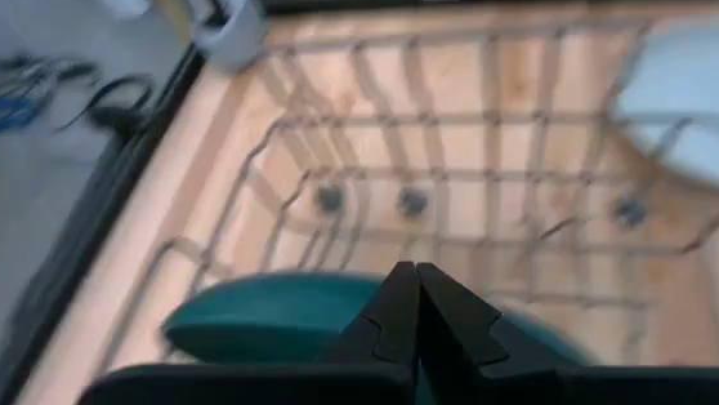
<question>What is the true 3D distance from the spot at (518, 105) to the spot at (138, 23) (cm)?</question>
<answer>260.4</answer>
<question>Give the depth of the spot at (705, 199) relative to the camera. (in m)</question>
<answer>0.322</answer>
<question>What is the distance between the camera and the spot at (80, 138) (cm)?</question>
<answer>193.3</answer>
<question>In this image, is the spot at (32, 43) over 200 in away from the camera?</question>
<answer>No</answer>
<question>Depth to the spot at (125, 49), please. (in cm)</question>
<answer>229.3</answer>
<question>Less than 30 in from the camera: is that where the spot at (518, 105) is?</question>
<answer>Yes</answer>
